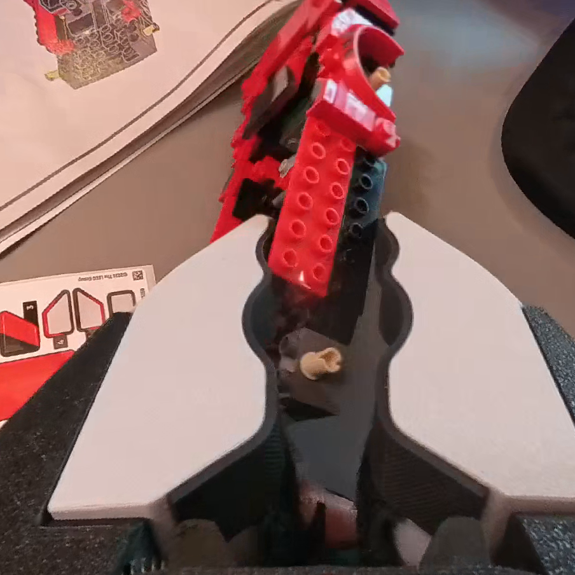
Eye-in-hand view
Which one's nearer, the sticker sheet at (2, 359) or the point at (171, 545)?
The point at (171, 545).

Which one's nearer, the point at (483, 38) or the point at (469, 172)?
The point at (469, 172).

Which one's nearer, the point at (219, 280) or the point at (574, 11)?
The point at (219, 280).

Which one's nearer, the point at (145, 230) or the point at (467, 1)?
The point at (145, 230).

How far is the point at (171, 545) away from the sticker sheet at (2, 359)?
~112 mm.

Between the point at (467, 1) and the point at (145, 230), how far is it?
~225 mm.

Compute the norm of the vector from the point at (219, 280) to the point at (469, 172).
~161 mm.

